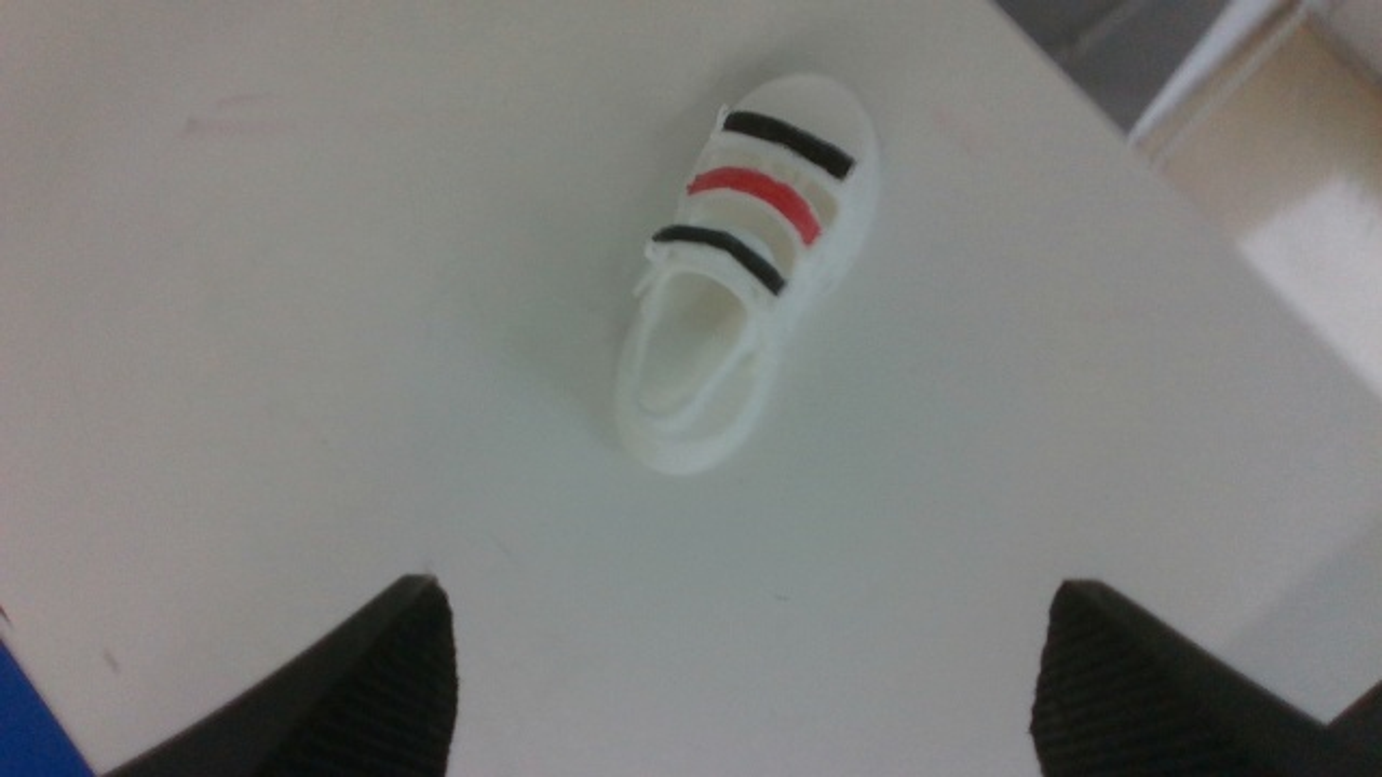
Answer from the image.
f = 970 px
Input: How broad is the white shoe? Use cm. Return JSON.
Output: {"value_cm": 5}
Input: What's the end-to-end length of the white shoe? Use cm. Return JSON.
Output: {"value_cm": 13}
Input: Depth reading at the white shoe? Use cm. Return JSON.
Output: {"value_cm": 26}
